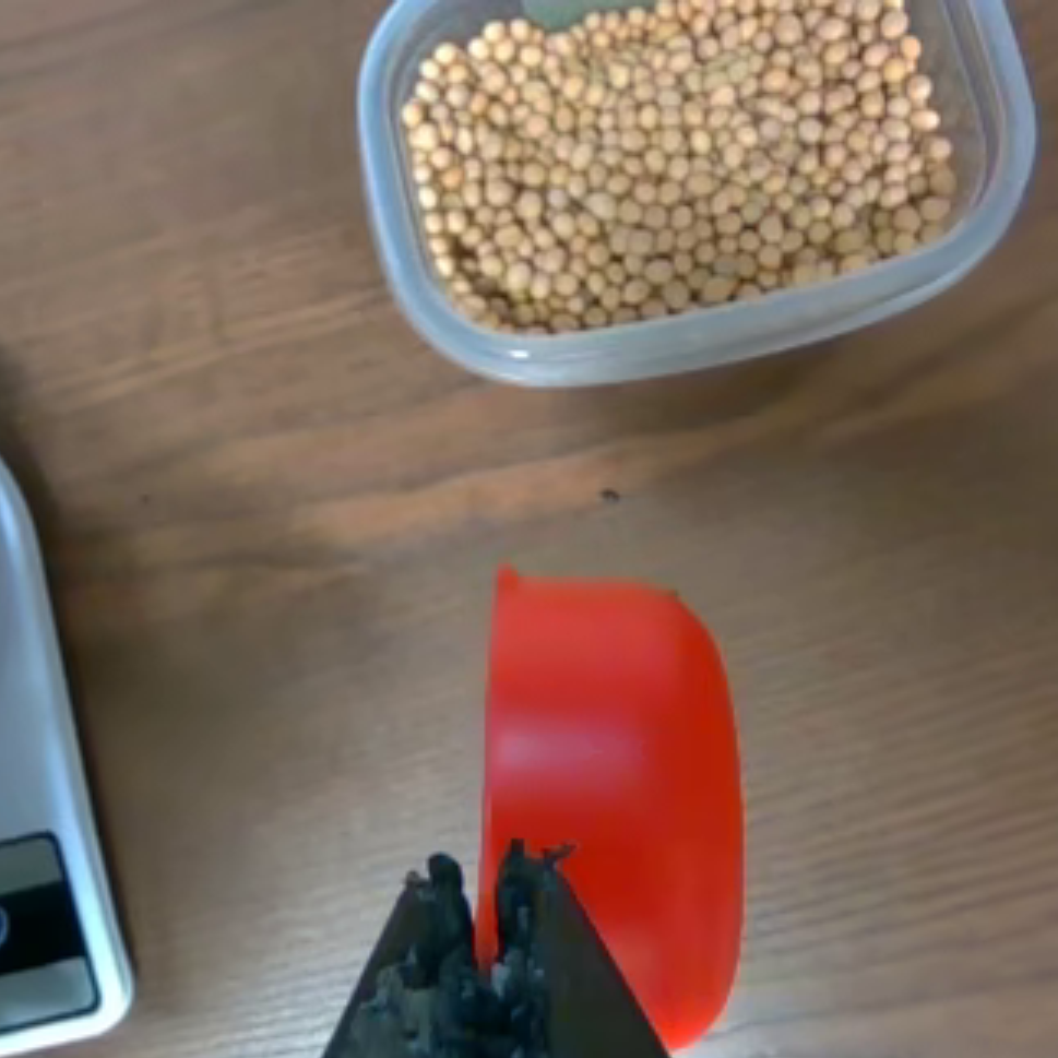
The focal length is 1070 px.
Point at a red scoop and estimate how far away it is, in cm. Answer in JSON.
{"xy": [617, 804], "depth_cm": 10.7}
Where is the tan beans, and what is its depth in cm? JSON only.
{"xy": [679, 149], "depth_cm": 27.9}
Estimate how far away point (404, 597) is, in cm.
32.8
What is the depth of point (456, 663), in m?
0.324
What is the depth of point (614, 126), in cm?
28.4
